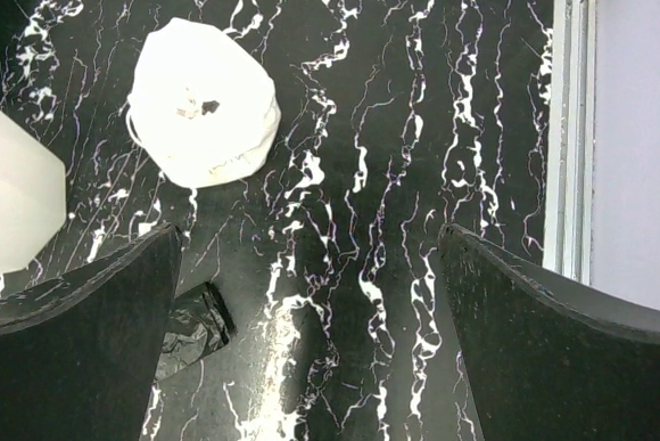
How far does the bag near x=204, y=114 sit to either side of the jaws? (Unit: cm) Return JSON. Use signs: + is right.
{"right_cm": -9.9}

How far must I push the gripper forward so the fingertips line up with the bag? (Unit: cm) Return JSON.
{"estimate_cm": 22.4}

